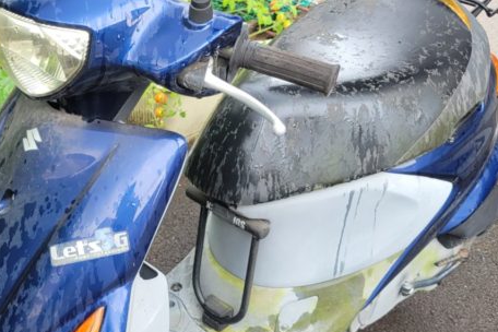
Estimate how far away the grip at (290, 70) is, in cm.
90.6
